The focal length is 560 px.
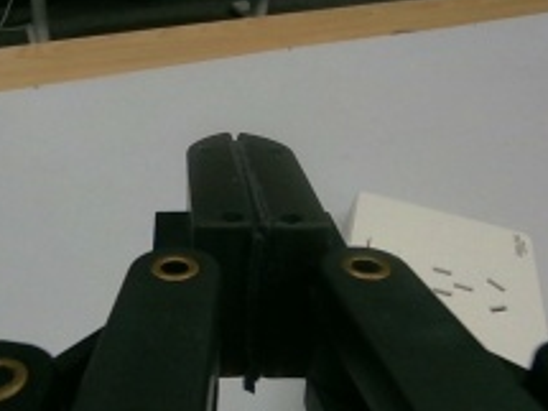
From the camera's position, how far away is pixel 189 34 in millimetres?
502

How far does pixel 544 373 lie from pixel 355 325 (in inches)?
0.83

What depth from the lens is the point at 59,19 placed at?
188.8 cm

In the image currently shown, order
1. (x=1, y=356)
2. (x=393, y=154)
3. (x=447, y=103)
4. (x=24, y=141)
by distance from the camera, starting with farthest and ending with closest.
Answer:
1. (x=447, y=103)
2. (x=393, y=154)
3. (x=24, y=141)
4. (x=1, y=356)

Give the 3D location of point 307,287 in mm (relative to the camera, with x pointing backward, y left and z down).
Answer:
(-88, -5, 13)

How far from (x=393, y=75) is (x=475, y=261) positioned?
22.8 centimetres

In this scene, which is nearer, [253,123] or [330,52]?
[253,123]

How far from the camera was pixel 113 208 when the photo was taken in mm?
292

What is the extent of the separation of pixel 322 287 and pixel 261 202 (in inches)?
0.79

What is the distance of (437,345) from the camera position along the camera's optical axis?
0.217 feet

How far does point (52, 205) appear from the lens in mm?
286

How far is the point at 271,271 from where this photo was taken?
0.088m

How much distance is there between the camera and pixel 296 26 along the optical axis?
544 millimetres

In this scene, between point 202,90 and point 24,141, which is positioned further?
point 202,90

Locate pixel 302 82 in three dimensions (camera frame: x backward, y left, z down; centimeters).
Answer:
(-42.8, -2.0, -9.3)

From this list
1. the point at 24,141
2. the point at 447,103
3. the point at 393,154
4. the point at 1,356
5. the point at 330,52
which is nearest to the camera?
the point at 1,356

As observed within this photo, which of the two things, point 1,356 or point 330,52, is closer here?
point 1,356

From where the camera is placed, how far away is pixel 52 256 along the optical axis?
260 mm

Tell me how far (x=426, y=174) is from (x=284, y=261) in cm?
29.0

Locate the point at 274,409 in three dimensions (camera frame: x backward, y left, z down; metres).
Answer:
(-0.223, 0.001, 0.082)

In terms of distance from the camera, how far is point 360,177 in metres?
0.348

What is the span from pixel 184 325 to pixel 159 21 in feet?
6.791

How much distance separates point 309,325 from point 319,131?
0.301 meters
